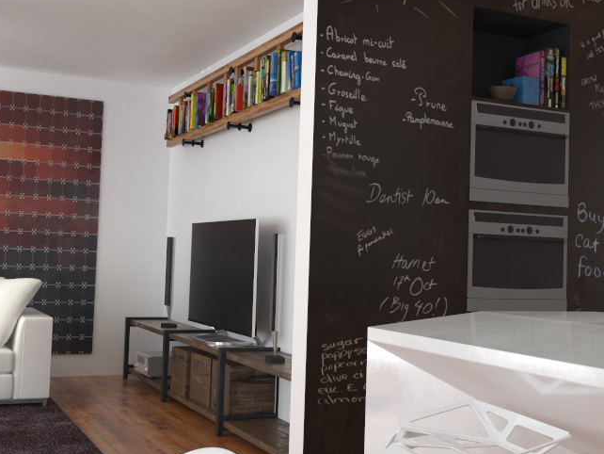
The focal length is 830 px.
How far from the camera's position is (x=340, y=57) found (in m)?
3.55

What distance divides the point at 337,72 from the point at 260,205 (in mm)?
1976

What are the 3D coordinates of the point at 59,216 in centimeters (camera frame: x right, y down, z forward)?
(-201, -9, 692)

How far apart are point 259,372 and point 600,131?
2.36 metres

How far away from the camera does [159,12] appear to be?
5052 millimetres

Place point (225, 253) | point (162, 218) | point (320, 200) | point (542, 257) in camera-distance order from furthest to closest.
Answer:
point (162, 218), point (225, 253), point (542, 257), point (320, 200)

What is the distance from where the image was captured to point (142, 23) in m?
5.30

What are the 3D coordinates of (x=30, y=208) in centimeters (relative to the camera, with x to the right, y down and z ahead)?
(-222, -15, 682)

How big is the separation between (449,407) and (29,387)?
4.28m

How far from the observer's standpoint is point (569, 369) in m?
1.54

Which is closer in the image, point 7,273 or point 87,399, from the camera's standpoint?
point 87,399

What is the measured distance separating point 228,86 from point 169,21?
597 mm

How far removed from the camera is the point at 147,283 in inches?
285

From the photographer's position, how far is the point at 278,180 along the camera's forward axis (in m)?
5.15

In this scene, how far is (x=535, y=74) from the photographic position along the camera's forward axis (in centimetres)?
409

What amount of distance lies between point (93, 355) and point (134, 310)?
502 millimetres

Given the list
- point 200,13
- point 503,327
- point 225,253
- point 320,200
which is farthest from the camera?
point 225,253

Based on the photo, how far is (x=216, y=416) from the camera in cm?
485

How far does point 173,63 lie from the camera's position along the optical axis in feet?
21.0

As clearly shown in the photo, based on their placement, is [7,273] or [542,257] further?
[7,273]

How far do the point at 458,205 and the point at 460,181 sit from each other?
11 cm

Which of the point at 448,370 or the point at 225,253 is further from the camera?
the point at 225,253

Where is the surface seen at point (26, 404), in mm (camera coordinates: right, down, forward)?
(-1819, 1172, 5517)
